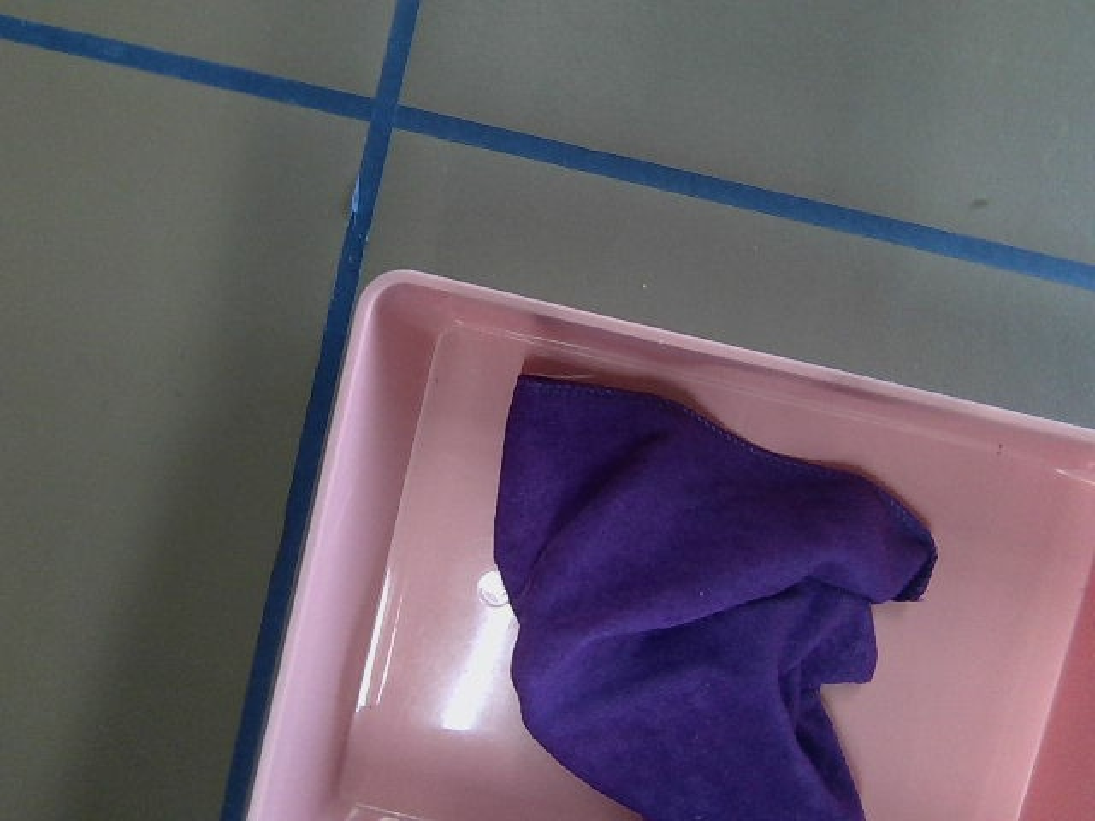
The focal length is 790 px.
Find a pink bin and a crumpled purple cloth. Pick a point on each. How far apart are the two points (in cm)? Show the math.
Pink bin: pixel (411, 513), depth ≈ 35.3 cm
Crumpled purple cloth: pixel (686, 582), depth ≈ 30.8 cm
Gap across the image ≈ 11.7 cm
Depth gap = 35.3 - 30.8 = 4.5 cm
Distance = sqrt(gap across the image^2 + depth gap^2) = sqrt(11.7^2 + 4.5^2) = 12.5 cm
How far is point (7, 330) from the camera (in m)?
0.355
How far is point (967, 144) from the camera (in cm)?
34.5
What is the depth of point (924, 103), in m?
0.345
